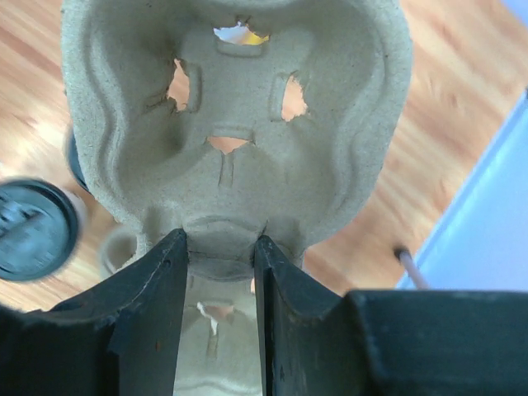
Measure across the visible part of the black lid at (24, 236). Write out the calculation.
Real span ≈ 8.5 cm
Endpoints: (6, 182), (38, 278)
Apparent span = √((38 − 6)² + (278 − 182)²) = 101 px
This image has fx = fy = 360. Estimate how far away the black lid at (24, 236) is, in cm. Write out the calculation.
Distance from the camera = focal length × real span ÷ apparent span = 360 × 8.5 ÷ 101 = 30.3 cm
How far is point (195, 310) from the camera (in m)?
0.21
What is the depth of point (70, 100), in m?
0.11
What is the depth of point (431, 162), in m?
0.49
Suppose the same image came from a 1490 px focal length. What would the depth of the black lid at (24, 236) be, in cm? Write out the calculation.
Distance from the camera = focal length × real span ÷ apparent span = 1490 × 8.5 ÷ 101 = 125.4 cm
